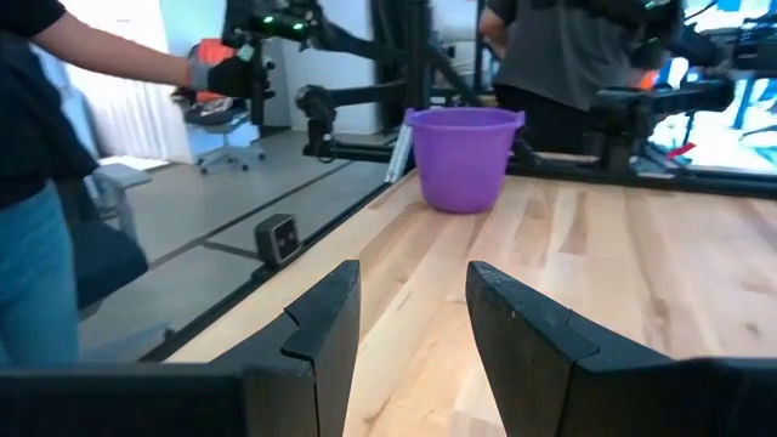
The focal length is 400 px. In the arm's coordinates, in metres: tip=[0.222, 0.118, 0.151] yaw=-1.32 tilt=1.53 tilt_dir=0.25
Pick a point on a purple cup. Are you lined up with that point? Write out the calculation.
Purple cup: pixel (468, 154)
Where the gripper would land if lowered vertically: below the picture
Error right in the picture: about 0.093 m
Error up in the picture: about 0.416 m
Picture right, in the arm's axes = (cos(yaw), sin(yaw)) = (cos(-1.32), sin(-1.32)) = (0.248, -0.969)
Picture up, in the arm's axes = (-sin(yaw), cos(yaw)) = (0.969, 0.248)
Move = error right * picture right + error up * picture up = 0.093 * (0.248, -0.969) + 0.416 * (0.969, 0.248) = (0.426, 0.013) m
Target = tip + move = (0.222, 0.118) + (0.426, 0.013) = (0.648, 0.131) m
Distance to move = sqrt(0.426^2 + 0.013^2) = 0.426 m
Lined up (within 0.02 m)? 0.426 >= 0.02, so no
